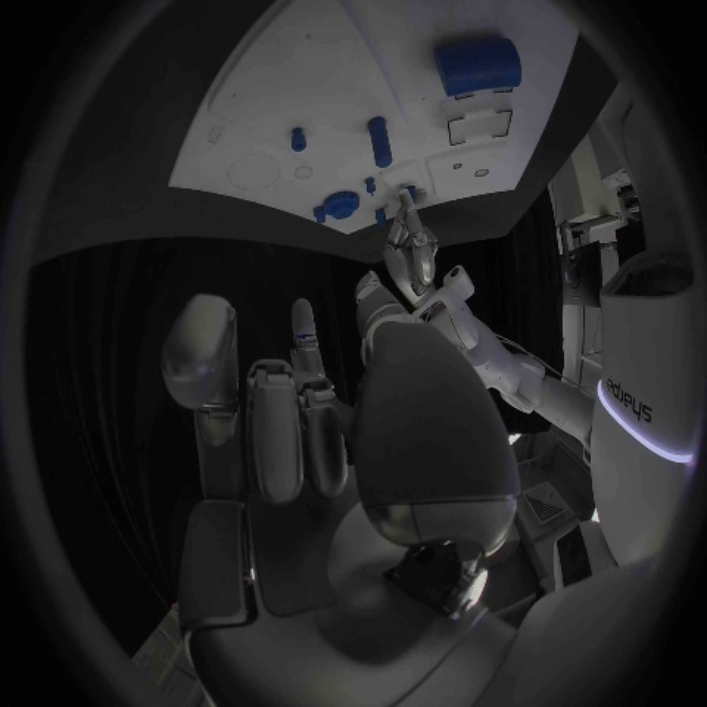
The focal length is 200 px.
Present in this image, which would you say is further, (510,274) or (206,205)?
(510,274)

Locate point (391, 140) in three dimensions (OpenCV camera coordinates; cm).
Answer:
(4.9, -19.6, 17.6)

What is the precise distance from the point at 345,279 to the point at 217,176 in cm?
89.0

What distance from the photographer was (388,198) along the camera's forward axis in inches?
12.51

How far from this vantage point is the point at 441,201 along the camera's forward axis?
1.084ft

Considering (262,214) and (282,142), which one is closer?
(282,142)

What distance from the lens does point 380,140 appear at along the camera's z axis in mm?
135

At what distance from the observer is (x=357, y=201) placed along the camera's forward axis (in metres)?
0.29

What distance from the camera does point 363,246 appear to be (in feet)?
2.05

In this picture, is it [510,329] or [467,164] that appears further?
[510,329]

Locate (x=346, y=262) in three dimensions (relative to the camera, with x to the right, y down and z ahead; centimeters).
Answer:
(-0.9, -38.5, 102.7)

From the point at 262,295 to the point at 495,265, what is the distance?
1501 mm

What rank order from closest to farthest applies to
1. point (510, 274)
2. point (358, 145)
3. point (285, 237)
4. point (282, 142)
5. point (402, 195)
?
point (282, 142), point (358, 145), point (402, 195), point (285, 237), point (510, 274)

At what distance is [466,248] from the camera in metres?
1.07

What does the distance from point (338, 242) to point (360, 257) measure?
0.759ft

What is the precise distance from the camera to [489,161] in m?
0.18

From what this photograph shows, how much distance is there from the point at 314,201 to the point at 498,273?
1458 millimetres

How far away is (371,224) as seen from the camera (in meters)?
0.44

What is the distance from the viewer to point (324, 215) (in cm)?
31.6

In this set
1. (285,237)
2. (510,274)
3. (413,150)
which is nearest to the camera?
(413,150)

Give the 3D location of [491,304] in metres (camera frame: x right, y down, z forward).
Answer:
(1.037, -0.278, 1.203)

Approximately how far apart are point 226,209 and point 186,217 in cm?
6.5

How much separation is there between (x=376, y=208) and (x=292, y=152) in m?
0.23
